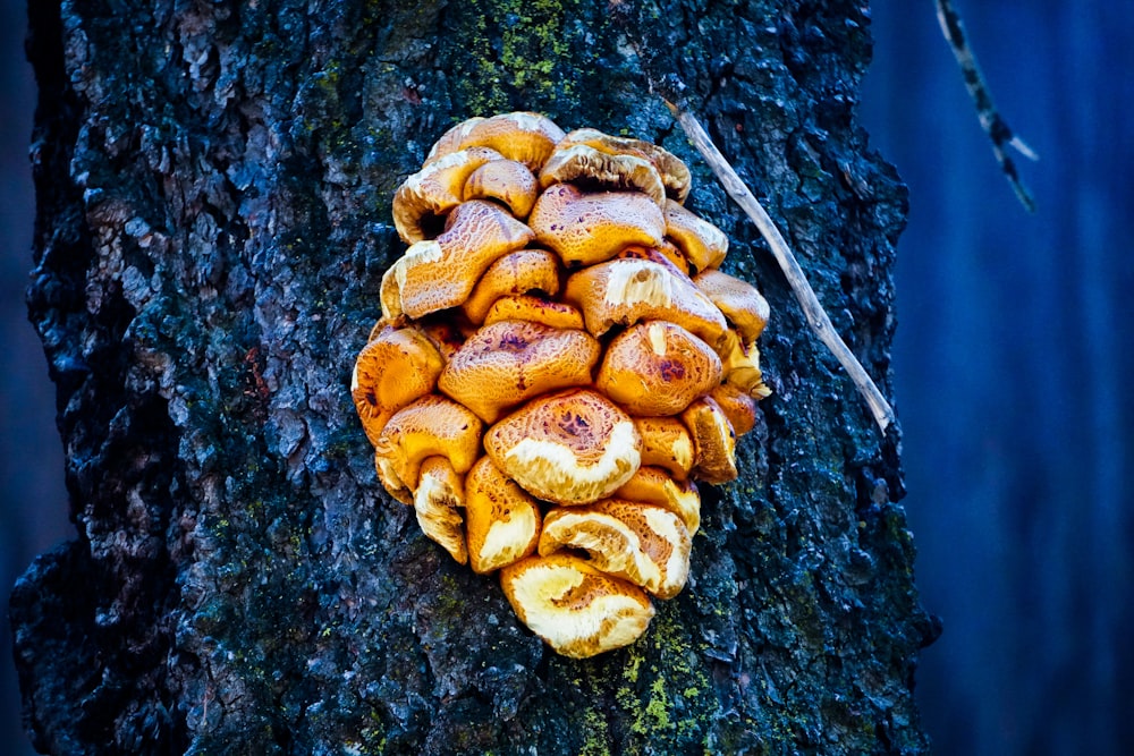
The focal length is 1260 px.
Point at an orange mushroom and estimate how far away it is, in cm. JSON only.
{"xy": [642, 298], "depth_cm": 41.6}
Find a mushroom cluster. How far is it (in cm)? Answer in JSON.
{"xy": [560, 371], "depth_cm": 41.0}
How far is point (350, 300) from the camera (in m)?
0.49
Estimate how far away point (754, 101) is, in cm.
55.4
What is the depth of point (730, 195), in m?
0.51
